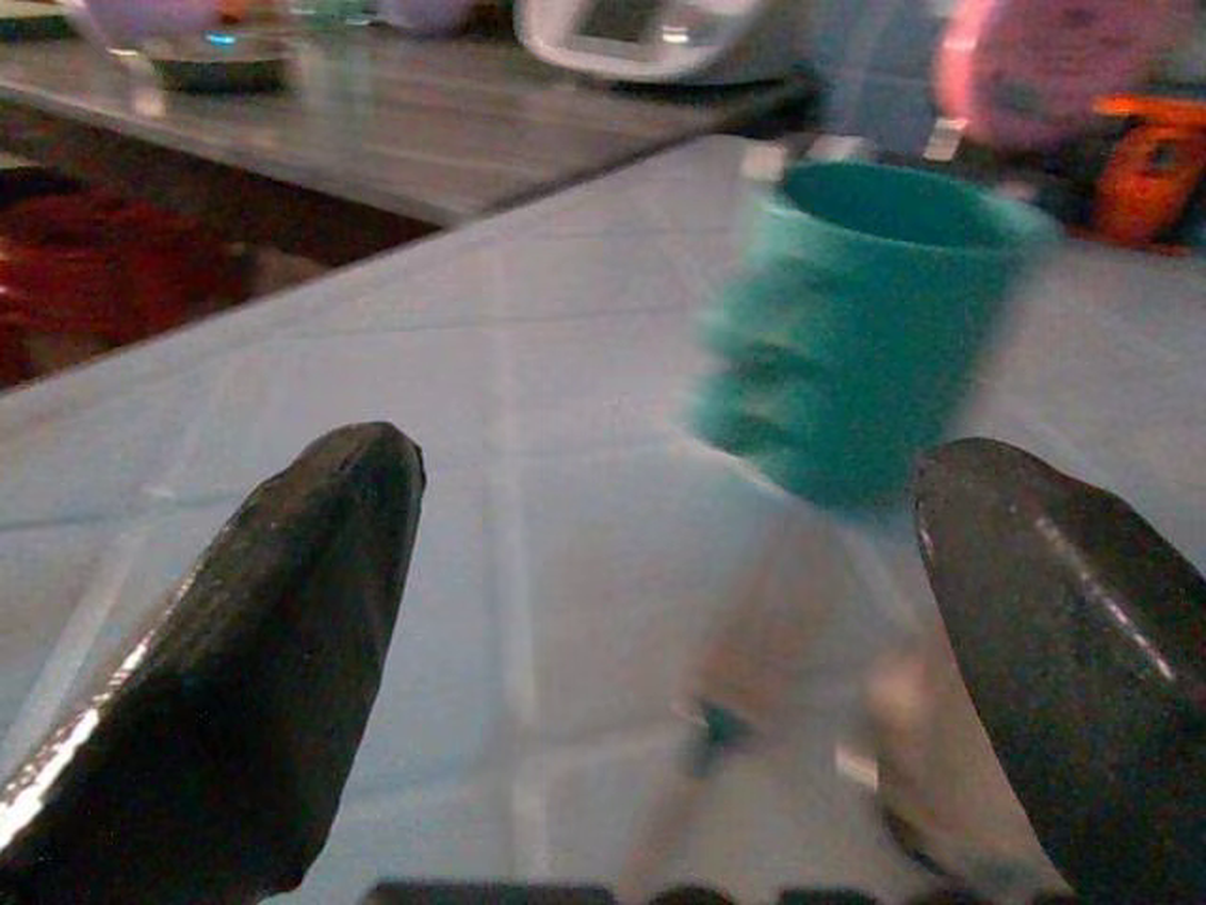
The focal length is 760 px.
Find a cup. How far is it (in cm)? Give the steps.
Pixel: (848, 334)
Edges: (747, 254), (969, 382)
Span in pixels = sqrt((969 - 747)^2 + (382 - 254)^2) = 256 px
Actual span: about 6.9 cm
Depth = focal length * actual span / span in pixels = 760 * 6.9 / 256 = 20.5 cm
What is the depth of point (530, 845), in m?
0.15
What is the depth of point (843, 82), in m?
0.91
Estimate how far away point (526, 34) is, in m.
0.81
